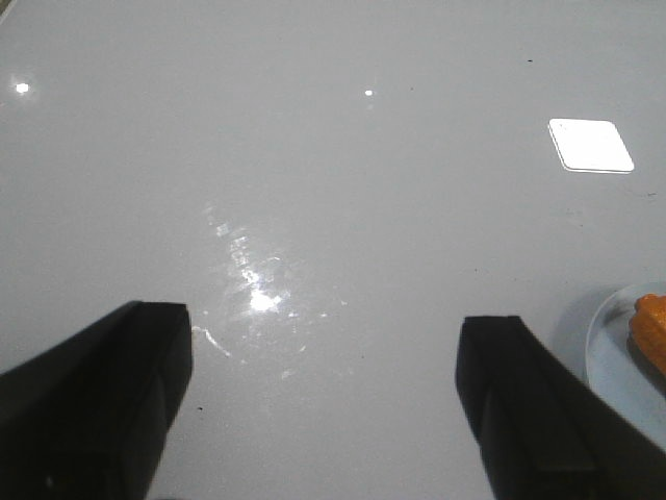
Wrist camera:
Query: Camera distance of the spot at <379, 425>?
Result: About 337 mm.
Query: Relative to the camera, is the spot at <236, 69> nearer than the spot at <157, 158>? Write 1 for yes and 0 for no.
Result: 0
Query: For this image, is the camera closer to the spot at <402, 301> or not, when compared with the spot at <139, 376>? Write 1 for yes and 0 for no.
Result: 0
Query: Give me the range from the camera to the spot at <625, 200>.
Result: The camera is 482 mm from the spot at <625, 200>.
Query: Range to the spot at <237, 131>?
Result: It's roughly 502 mm from the lens.
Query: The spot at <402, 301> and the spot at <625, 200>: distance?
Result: Just about 250 mm.
